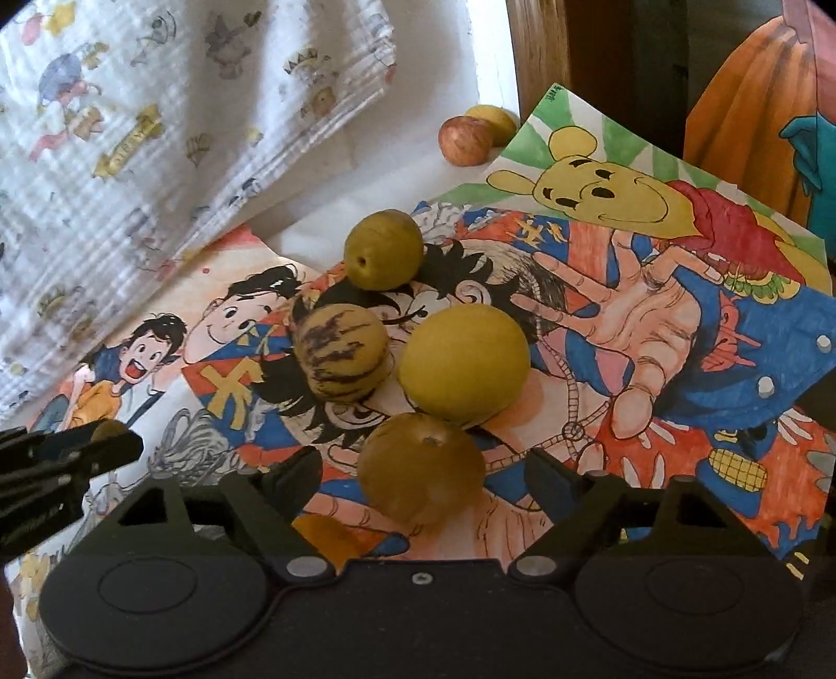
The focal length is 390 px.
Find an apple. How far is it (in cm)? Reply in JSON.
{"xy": [466, 140], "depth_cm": 38.5}
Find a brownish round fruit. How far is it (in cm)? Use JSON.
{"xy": [421, 468], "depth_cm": 14.3}
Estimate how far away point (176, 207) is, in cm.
26.9
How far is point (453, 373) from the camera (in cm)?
16.8
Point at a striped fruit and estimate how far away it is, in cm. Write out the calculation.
Location: (340, 361)
Edge pixels: (324, 306), (365, 397)
Size in the image = √((365 − 324)² + (397 − 306)²) = 100 px
True size ≈ 5.2 cm
Depth = focal length × true size / size in the image = 390 × 5.2 / 100 = 20.3 cm
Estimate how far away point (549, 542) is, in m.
0.062
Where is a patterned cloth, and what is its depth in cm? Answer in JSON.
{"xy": [157, 131], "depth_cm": 21.7}
